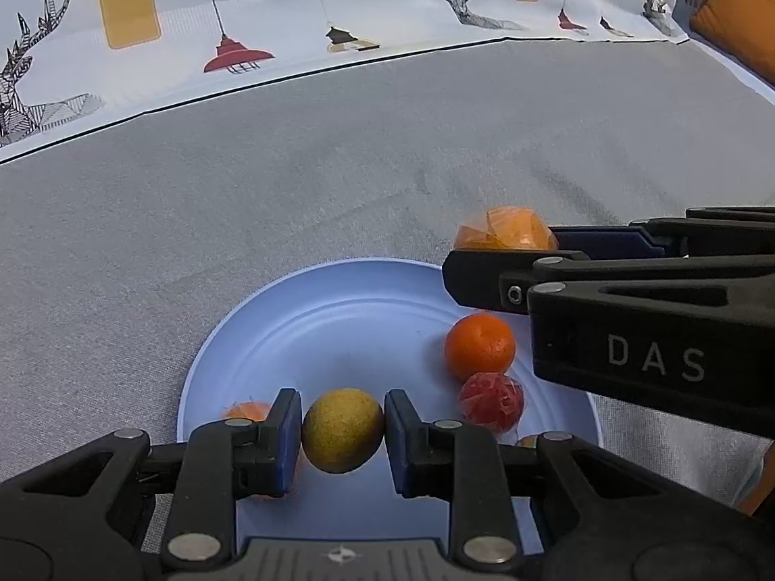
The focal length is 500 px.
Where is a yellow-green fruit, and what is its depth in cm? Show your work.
Position in the image: (342, 430)
Opposite edges: (343, 388), (343, 473)
Size in pixels = 473 - 388 = 85 px
Real size ~ 2.4 cm
Distance from the camera = focal length * real size / size in pixels = 500 * 2.4 / 85 = 14.1 cm
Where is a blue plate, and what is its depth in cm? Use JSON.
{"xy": [251, 348], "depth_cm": 25.8}
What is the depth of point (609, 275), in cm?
10.5
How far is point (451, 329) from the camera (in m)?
0.27
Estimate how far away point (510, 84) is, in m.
0.54
